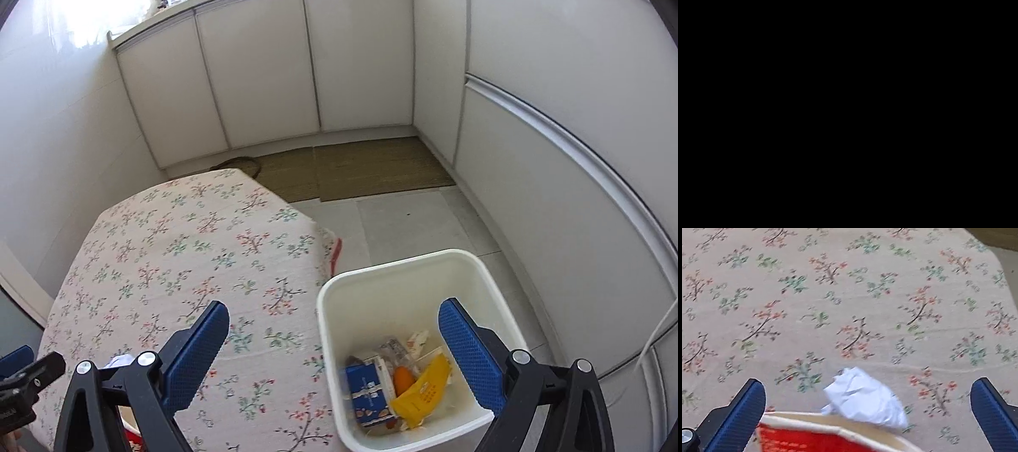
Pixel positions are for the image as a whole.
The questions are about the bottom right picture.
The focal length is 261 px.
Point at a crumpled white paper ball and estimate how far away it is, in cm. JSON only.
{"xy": [865, 400], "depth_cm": 20.2}
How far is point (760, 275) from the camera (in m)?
0.341
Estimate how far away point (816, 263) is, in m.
0.361
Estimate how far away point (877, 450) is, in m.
0.176
